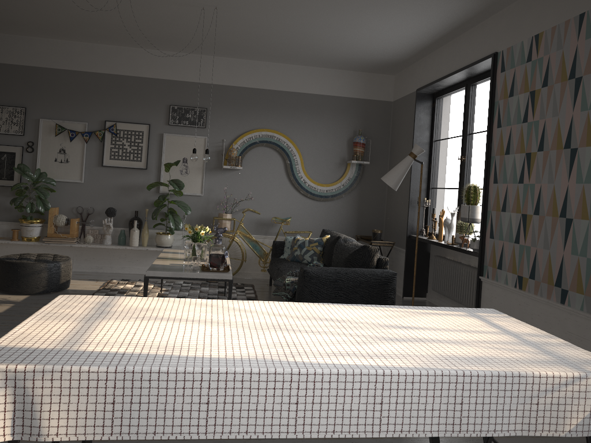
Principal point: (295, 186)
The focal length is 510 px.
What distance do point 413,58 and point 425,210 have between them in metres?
1.90

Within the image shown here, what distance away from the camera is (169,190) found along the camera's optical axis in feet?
22.1

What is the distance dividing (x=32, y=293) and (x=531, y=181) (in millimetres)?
4810

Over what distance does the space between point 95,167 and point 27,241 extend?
4.00 ft

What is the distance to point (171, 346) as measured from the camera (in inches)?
58.2

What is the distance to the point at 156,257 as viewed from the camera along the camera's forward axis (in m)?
6.85

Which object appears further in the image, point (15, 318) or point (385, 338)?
point (15, 318)

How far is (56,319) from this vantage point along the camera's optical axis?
1.68 metres

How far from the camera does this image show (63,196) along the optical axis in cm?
667

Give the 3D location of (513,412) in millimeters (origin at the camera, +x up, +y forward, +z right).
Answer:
(-646, 1458, 624)

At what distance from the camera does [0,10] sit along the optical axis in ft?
18.4

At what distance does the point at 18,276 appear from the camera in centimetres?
515

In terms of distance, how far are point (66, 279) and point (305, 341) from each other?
4610mm

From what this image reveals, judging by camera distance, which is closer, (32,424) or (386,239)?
(32,424)

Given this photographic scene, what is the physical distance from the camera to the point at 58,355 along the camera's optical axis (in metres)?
1.35

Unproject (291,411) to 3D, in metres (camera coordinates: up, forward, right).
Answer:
(-0.60, 1.35, -0.01)

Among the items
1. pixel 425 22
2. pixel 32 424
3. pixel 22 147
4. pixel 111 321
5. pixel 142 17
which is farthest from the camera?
pixel 22 147

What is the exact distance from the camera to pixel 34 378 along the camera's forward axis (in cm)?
125

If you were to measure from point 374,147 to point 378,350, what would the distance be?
589 cm

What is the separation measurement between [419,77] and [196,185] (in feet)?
10.6

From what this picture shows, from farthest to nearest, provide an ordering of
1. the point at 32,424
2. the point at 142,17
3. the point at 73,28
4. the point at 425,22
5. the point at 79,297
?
the point at 73,28, the point at 142,17, the point at 425,22, the point at 79,297, the point at 32,424

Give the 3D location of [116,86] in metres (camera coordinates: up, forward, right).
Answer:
(1.32, 6.76, -2.37)

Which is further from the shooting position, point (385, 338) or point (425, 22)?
point (425, 22)
